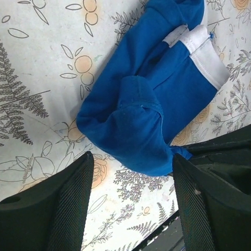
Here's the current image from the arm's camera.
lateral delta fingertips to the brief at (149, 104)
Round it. 1 cm right.
